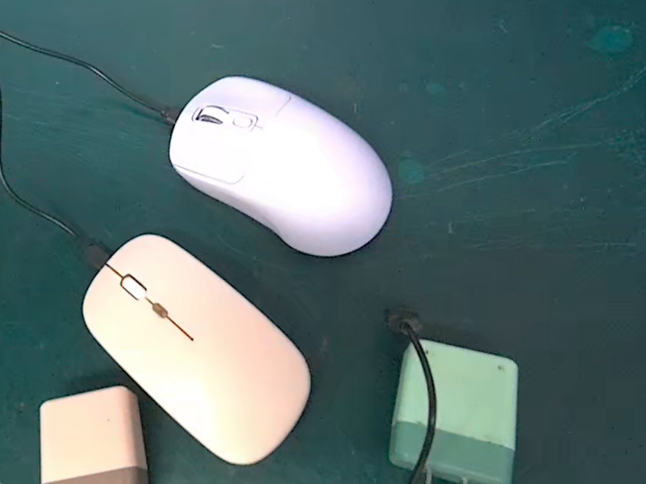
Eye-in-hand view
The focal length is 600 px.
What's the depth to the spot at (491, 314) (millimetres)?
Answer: 300
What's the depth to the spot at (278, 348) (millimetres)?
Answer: 269
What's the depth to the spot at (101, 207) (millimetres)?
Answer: 309
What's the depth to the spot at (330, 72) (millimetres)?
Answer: 347
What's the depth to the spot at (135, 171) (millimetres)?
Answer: 319
